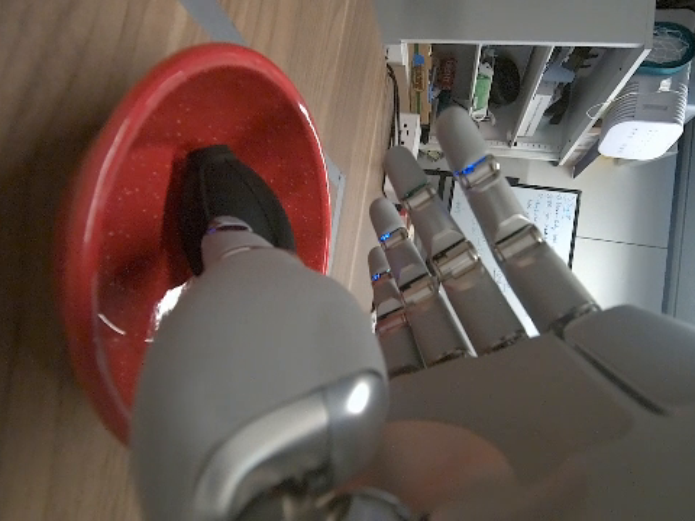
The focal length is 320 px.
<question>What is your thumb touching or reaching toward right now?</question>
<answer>My thumb is at a dark, rounded object and appears to be touching it.</answer>
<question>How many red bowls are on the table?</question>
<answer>There is one red bowl on the table.</answer>
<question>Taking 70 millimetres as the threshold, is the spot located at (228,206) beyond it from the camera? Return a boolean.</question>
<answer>True</answer>
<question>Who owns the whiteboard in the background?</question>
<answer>I can't tell from the photo who owns the whiteboard.</answer>
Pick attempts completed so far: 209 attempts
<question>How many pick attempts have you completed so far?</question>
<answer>I have completed 209 pick attempts so far.</answer>
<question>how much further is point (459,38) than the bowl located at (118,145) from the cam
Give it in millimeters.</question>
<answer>Around 1322 millimetres.</answer>
